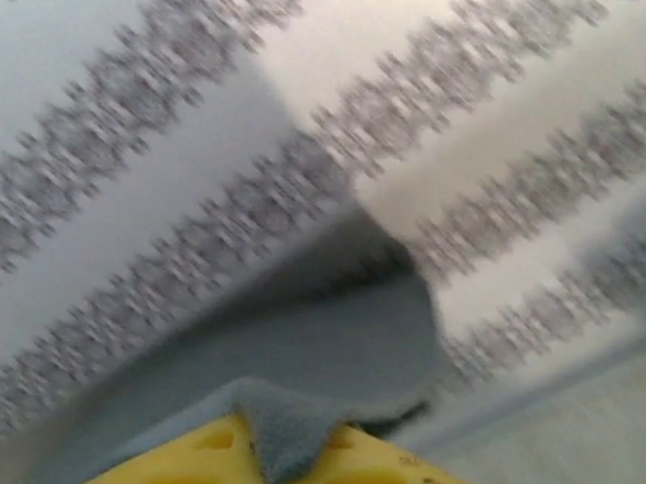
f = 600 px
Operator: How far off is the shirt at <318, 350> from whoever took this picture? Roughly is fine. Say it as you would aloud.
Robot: forty-eight centimetres
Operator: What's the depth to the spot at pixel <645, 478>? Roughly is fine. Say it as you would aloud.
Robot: fifty-one centimetres
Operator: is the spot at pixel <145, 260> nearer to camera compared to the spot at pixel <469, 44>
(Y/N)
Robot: N
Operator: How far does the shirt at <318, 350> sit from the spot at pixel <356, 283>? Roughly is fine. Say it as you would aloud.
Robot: eight centimetres
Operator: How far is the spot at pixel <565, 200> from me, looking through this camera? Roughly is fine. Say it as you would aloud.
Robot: forty-nine centimetres
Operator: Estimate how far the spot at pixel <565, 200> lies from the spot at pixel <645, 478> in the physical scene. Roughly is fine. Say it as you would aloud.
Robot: twenty-four centimetres
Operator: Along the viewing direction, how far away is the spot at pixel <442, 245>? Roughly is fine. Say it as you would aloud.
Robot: fifty-one centimetres
